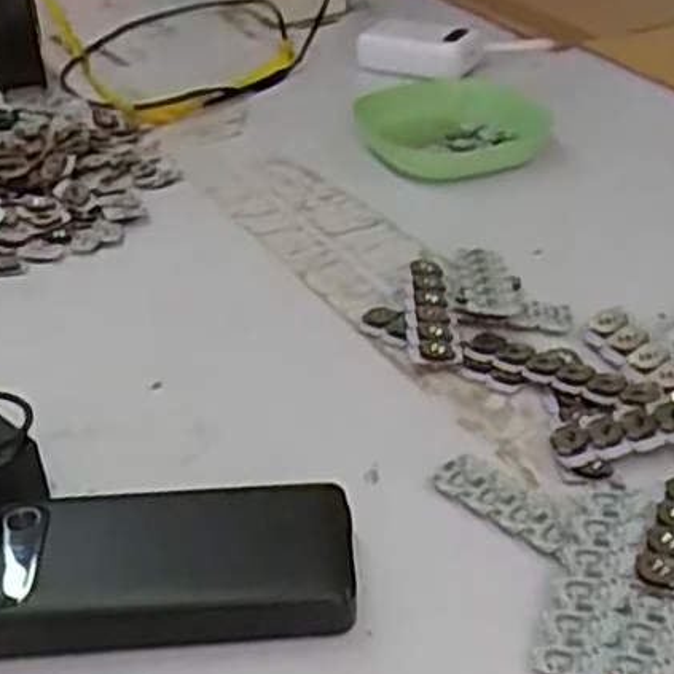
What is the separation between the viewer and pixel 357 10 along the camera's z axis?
3.967 ft

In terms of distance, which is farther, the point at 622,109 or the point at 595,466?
the point at 622,109

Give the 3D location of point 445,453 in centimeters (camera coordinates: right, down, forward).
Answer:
(5.4, 5.8, 50.9)

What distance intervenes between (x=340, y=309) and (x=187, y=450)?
0.150 m

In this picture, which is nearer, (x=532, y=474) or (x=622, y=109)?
(x=532, y=474)

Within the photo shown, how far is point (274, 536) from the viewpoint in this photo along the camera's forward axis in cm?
43.3

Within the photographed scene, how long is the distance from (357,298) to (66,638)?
0.989 ft

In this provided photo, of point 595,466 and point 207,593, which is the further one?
point 595,466

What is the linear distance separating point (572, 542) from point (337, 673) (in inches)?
4.79

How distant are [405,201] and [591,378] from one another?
0.846 feet

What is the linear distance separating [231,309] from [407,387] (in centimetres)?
12.7

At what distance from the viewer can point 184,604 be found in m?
0.403

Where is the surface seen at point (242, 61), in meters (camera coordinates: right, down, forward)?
(-0.098, -0.289, 1.093)

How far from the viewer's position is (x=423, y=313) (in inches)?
23.69

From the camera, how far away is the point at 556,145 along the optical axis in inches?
32.06

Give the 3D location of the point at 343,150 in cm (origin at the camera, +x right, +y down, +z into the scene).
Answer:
(0.5, -14.8, 82.0)

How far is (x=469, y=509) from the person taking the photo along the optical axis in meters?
0.477

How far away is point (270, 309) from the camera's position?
24.92 inches

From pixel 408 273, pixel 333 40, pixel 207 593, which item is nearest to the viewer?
pixel 207 593

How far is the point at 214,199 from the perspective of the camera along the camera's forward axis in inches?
30.19

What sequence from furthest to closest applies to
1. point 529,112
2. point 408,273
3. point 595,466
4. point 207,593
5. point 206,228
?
1. point 529,112
2. point 206,228
3. point 408,273
4. point 595,466
5. point 207,593

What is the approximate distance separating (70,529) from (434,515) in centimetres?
16.5

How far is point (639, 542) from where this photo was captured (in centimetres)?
43.9
